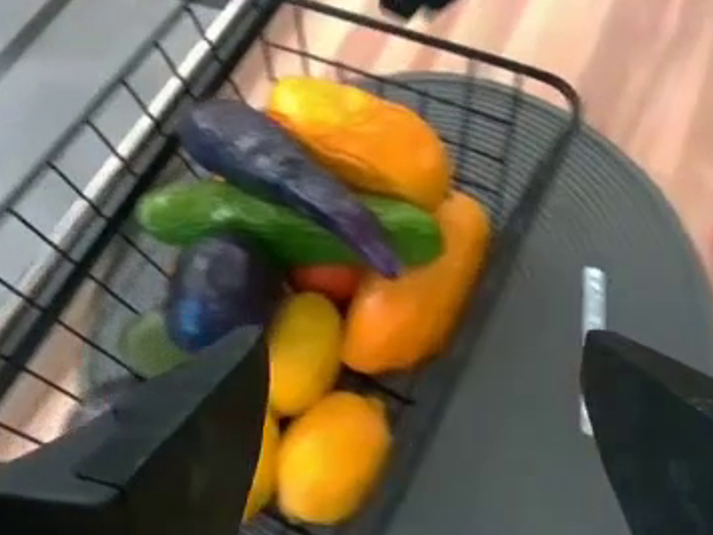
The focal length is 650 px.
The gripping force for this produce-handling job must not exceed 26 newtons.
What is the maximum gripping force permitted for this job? 26 newtons
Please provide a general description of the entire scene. A black wire basket holds a colourful pile of produce in orange, yellow, green and dark purple. The basket rests partly over a dark, round, ridged surface, with a light wood-toned surface beyond it. Dark gripper fingers intrude at the lower edges of the somewhat blurry view.
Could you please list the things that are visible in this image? Visible are a black wire basket, orange, yellow, green and purple produce, a dark round ridged surface, a thin whitish strip, a wood-toned surface and dark gripper fingers.
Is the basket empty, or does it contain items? The basket contains a number of items.
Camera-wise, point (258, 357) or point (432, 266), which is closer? point (258, 357)
